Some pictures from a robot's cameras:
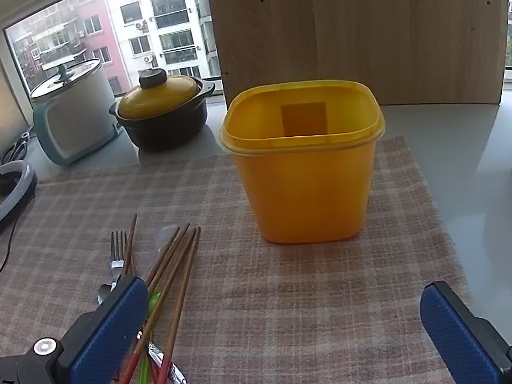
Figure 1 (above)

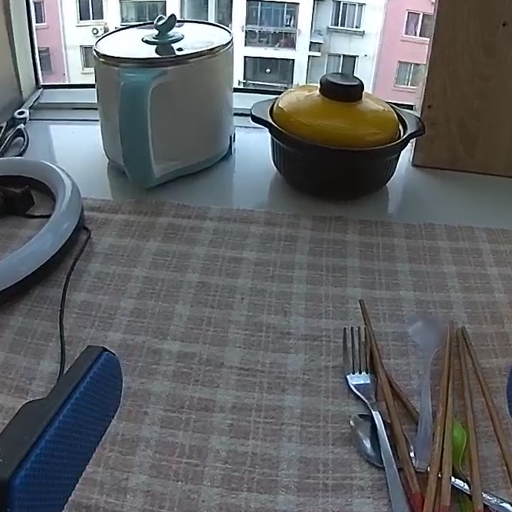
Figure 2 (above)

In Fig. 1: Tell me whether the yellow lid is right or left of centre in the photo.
left
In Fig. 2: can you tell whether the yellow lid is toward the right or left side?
right
